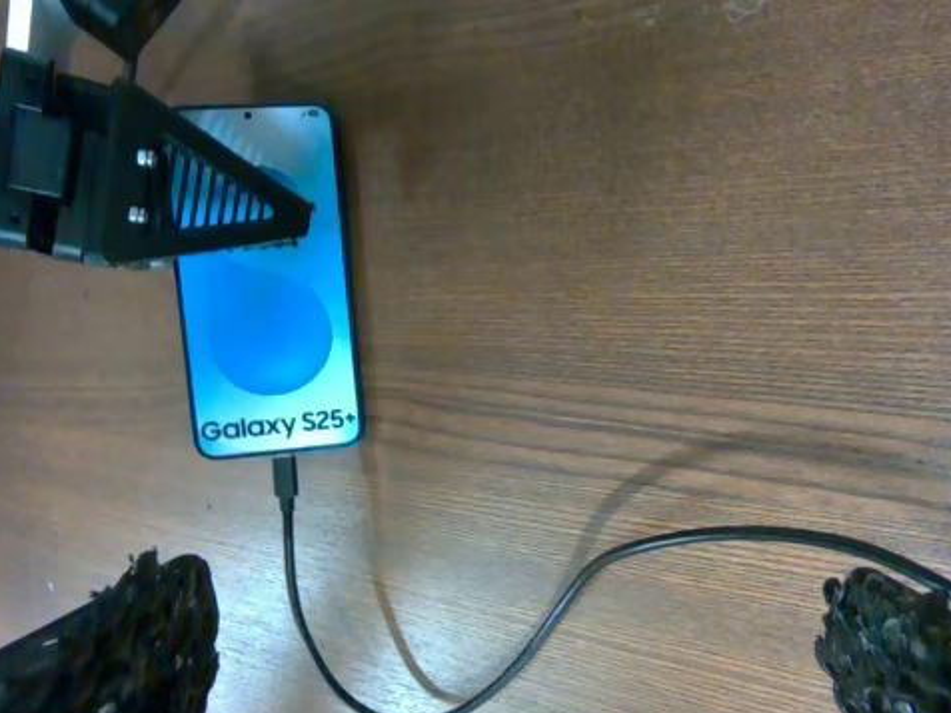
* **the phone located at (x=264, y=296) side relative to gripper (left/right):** left
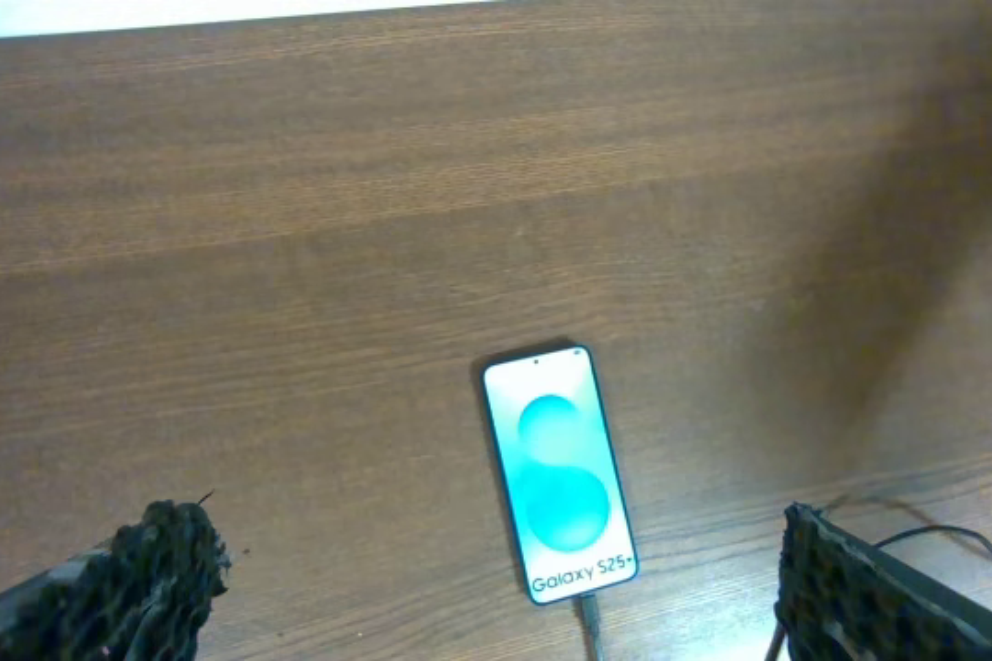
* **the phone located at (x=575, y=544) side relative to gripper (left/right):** right
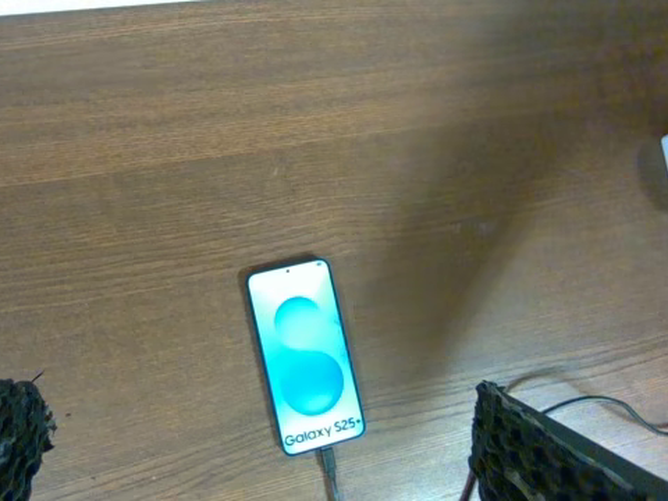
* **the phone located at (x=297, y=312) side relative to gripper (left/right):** right
